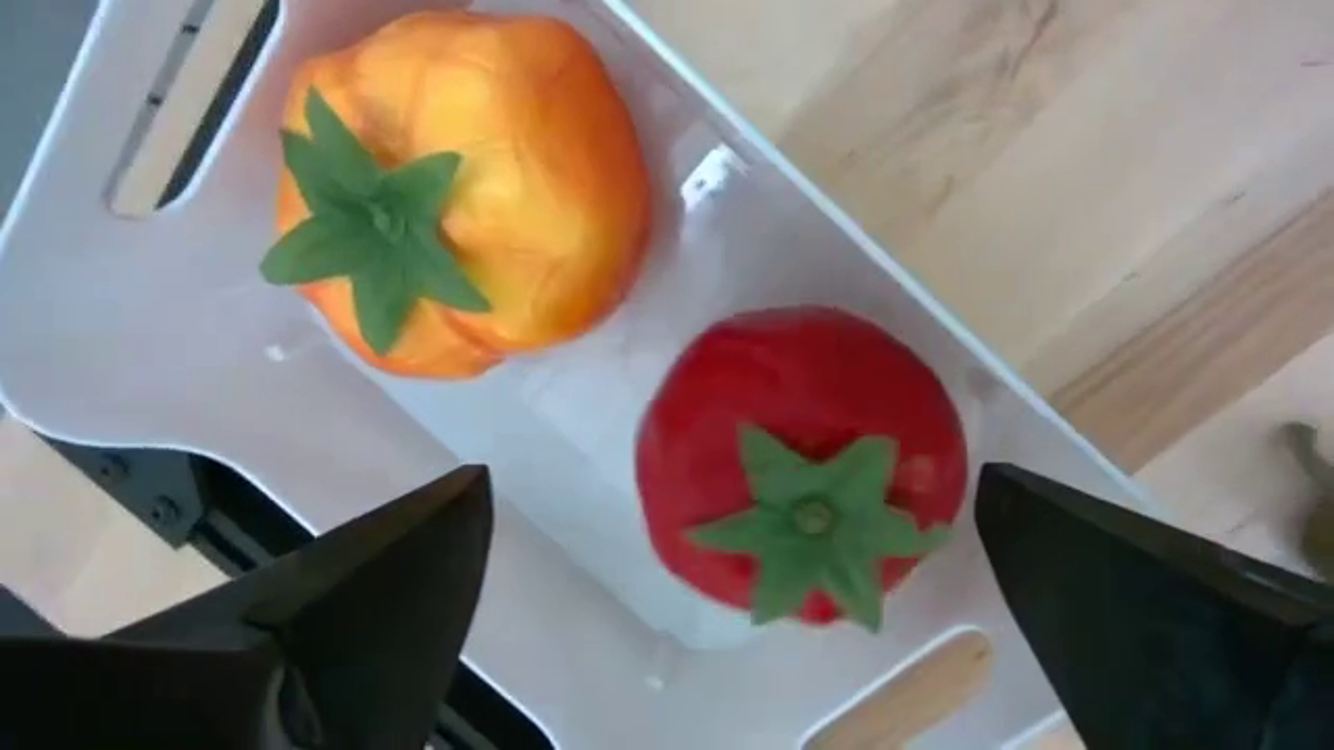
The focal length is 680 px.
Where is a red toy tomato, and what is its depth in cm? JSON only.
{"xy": [803, 455], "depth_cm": 12.3}
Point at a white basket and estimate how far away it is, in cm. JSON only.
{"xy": [163, 355], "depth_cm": 15.4}
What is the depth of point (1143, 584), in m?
0.073
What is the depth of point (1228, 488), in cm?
17.6
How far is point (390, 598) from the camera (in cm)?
7.6
